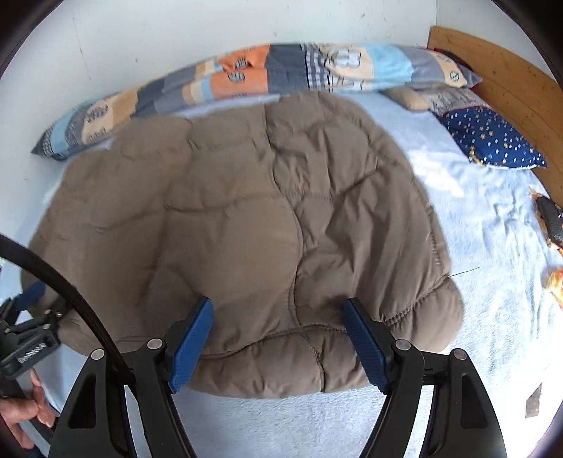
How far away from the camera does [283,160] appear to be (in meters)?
0.167

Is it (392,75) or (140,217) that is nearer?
(140,217)

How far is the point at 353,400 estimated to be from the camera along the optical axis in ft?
0.461

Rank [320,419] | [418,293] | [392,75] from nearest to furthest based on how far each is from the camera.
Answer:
[418,293] → [320,419] → [392,75]

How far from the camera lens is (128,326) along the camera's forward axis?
0.114 meters

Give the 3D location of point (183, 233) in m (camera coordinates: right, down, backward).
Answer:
(-0.064, -0.007, -0.137)

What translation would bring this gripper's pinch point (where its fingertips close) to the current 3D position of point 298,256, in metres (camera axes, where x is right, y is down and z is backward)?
(0.012, -0.028, -0.008)

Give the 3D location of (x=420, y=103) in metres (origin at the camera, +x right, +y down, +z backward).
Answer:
(0.431, -0.422, -0.446)

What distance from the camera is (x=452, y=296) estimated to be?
0.337 ft

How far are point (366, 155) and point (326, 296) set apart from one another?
0.127m

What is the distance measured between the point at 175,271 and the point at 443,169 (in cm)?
43.9

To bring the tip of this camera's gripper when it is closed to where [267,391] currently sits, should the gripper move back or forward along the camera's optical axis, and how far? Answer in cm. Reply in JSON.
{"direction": "back", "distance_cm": 1.9}

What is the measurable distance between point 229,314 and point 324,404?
0.118 meters

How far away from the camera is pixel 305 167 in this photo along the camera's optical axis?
161 millimetres

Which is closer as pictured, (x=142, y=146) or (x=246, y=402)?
(x=246, y=402)

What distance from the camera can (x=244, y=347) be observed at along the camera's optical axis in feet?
0.375

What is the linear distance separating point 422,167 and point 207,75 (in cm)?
63.5

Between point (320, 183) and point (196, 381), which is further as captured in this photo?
point (320, 183)

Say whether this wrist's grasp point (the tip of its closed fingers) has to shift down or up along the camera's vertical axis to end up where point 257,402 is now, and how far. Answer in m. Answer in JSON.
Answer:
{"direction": "down", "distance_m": 0.098}

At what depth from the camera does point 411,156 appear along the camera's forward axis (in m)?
0.319

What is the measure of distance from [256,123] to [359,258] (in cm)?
17.9

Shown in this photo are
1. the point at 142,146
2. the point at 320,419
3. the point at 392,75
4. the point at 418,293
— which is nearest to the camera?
the point at 418,293

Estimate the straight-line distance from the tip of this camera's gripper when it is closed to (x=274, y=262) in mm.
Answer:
25

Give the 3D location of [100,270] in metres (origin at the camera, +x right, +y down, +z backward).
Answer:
(-0.135, 0.021, -0.124)

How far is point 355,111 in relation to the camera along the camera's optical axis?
21.3cm

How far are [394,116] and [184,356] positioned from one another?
24.48 inches

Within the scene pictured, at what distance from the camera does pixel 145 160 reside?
0.179m
